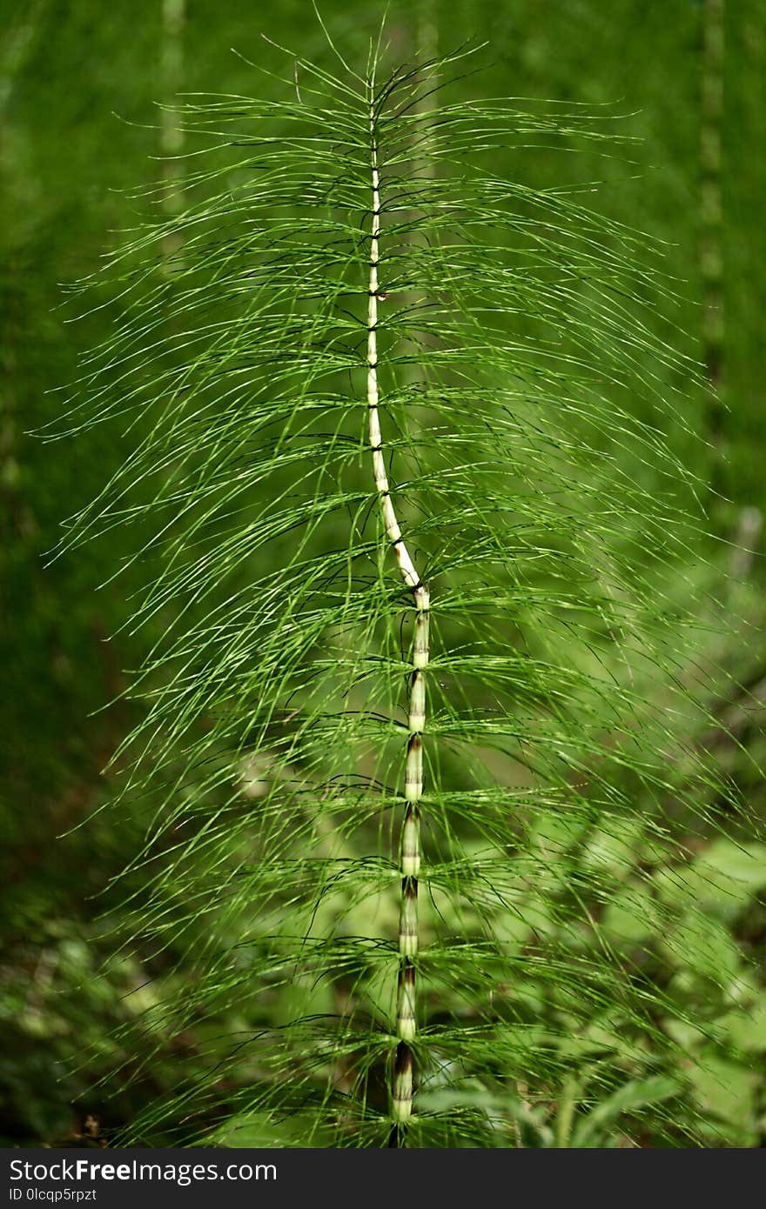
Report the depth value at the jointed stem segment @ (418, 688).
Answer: 86.0 cm or so.
